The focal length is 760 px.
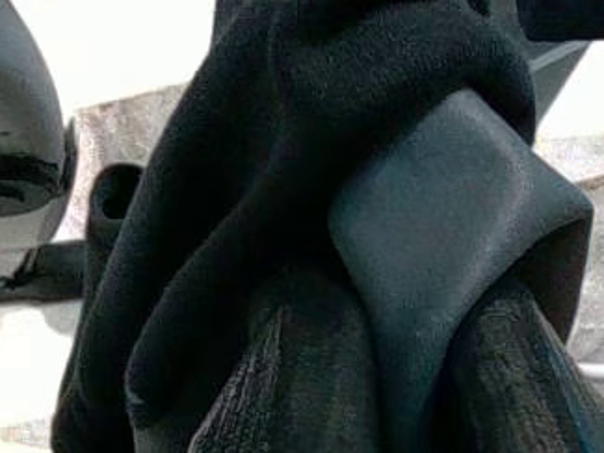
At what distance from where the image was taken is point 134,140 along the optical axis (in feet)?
3.09

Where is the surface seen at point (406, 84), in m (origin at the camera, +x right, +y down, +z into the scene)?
(0.011, -0.015, 0.079)

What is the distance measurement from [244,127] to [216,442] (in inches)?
1.58

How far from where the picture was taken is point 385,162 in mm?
79

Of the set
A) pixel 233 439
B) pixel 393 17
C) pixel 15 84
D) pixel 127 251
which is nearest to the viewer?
pixel 233 439

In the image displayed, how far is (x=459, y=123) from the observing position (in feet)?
0.26

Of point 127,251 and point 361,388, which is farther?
point 127,251

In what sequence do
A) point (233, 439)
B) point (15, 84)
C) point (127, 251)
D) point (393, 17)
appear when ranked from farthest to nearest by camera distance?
point (15, 84), point (127, 251), point (393, 17), point (233, 439)

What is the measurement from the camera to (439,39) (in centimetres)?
8.2

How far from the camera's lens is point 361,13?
83 mm

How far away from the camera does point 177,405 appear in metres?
0.10

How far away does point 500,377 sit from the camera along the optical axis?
62 mm

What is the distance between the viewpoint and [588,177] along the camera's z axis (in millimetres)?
1085

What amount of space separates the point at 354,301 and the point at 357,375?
0.01 m

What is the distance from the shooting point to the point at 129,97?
963 mm

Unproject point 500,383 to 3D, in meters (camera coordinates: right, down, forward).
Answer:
(0.016, 0.013, 0.062)

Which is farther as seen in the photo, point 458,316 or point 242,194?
point 242,194

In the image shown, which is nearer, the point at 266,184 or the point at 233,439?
the point at 233,439

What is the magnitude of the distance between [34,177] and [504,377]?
496 mm

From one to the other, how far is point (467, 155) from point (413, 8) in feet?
0.06

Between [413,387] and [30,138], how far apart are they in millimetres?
455

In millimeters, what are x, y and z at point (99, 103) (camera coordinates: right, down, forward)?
(-254, -156, 952)

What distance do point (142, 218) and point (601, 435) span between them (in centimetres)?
6.7
